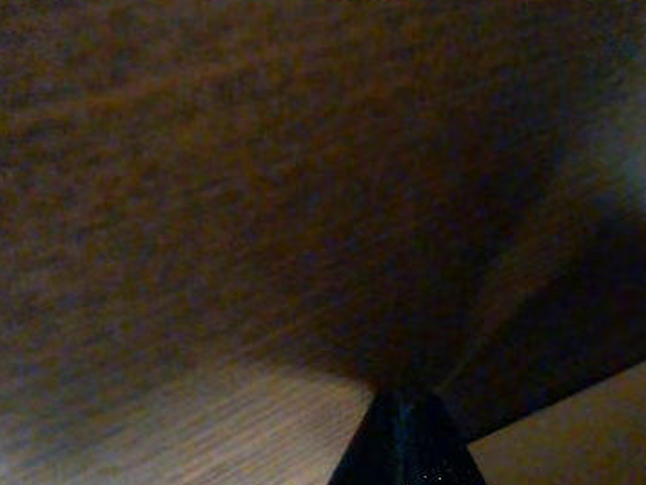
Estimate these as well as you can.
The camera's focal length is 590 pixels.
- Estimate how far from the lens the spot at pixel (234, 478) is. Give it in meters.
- 0.089 meters
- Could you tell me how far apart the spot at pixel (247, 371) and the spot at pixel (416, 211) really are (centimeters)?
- 3.0 centimeters
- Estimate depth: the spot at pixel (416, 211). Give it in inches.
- 3.1 inches
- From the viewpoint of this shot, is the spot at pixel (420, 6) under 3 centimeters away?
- no
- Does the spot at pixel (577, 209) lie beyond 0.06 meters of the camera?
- yes
